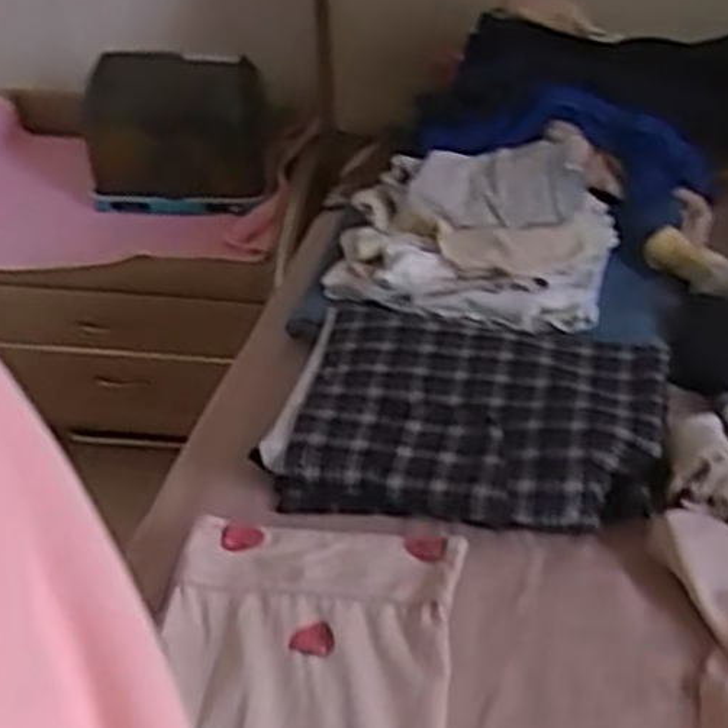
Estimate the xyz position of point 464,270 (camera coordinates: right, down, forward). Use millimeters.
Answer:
(92, -84, 923)

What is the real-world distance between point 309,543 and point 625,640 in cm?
23.2

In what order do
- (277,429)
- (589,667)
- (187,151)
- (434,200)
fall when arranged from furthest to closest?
(187,151)
(434,200)
(277,429)
(589,667)

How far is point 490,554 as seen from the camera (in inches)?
28.75

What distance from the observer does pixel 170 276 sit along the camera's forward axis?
1.44 metres

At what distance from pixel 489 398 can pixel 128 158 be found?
3.408 feet

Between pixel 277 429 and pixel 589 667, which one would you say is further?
pixel 277 429

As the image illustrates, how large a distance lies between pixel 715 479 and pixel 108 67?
3.846 feet

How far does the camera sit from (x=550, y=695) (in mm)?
629

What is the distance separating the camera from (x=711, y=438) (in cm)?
74.8

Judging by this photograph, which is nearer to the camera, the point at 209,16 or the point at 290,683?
the point at 290,683

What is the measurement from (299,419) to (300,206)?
85.1 cm

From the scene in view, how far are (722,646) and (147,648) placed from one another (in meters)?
0.51

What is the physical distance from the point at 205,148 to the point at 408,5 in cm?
36.5

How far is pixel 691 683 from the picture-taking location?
62.8cm

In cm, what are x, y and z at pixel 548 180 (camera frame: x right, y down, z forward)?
(17.2, -16.9, 94.3)

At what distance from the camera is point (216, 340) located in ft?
4.78

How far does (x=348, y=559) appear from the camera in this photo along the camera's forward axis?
71.7 cm

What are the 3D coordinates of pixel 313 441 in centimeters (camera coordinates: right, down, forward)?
(-3.7, 6.0, 78.5)

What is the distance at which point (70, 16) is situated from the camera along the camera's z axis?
6.061 feet

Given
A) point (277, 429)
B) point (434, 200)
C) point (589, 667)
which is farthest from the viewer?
point (434, 200)

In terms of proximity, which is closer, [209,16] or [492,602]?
[492,602]

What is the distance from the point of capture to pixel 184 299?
1.45 meters
